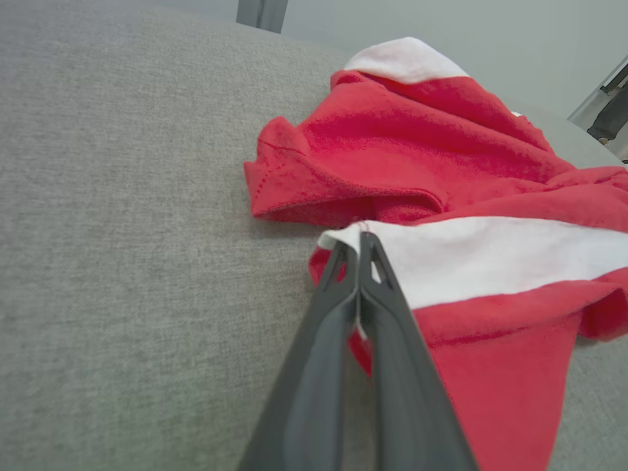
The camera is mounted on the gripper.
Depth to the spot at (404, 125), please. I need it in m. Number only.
0.157
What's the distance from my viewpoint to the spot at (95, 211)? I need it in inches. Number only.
4.6
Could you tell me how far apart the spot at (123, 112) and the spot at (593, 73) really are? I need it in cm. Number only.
114.9
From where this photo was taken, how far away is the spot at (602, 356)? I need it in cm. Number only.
15.4
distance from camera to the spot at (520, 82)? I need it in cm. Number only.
75.1
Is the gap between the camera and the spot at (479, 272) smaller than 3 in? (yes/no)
No.
